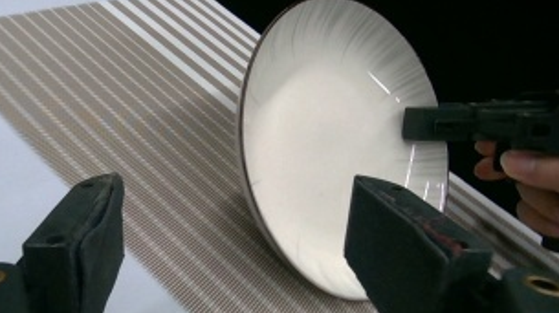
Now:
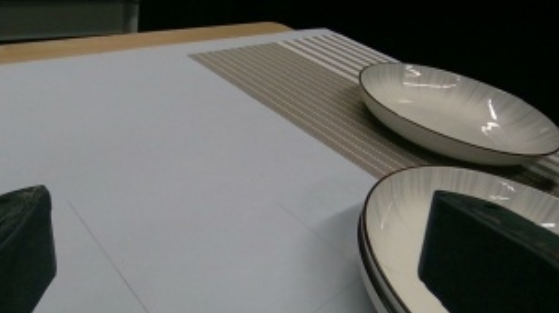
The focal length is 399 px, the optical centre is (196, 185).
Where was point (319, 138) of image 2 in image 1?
hidden
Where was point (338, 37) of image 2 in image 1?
out of view
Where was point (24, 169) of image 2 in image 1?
out of view
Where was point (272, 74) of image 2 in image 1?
[71, 73]
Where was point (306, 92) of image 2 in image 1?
[120, 115]
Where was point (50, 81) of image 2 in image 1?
out of view
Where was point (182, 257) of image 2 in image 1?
out of view
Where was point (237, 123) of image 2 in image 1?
out of view
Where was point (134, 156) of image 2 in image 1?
out of view
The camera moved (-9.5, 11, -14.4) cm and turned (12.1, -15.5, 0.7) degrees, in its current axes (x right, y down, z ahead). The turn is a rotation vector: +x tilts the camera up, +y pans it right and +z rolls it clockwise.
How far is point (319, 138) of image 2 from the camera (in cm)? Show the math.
In image 1: hidden, so can't triangulate
Depth ≈ 35.0 cm
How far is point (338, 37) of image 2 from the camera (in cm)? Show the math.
In image 1: out of view, so can't triangulate
Depth ≈ 60.1 cm
